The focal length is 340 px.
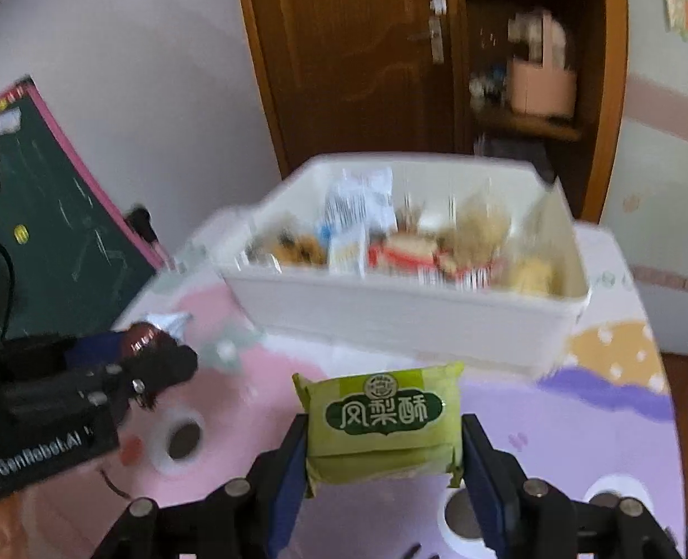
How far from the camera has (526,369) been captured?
9.44 inches

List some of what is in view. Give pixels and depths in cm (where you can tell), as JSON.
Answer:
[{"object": "board", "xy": [51, 212]}, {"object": "bin", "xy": [412, 318], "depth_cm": 24.7}]

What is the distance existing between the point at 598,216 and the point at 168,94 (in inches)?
53.96

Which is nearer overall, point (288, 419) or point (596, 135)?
point (288, 419)

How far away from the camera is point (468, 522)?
0.167m

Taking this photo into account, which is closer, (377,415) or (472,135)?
(377,415)

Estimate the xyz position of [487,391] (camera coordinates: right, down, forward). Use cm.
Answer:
(11.3, 8.7, 24.1)

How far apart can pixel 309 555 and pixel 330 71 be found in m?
1.567

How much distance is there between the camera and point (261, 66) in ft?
4.357

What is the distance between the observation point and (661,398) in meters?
0.185

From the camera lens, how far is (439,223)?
0.437 m

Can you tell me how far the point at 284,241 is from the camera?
33.4 cm

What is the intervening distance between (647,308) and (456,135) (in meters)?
0.992

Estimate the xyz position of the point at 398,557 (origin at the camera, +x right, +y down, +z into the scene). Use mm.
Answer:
(29, 173, 158)

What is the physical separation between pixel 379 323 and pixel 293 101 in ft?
4.880

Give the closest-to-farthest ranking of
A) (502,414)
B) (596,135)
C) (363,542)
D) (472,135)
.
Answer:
(363,542) < (502,414) < (596,135) < (472,135)

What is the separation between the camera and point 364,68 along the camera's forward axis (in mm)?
1240

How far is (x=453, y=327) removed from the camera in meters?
0.237
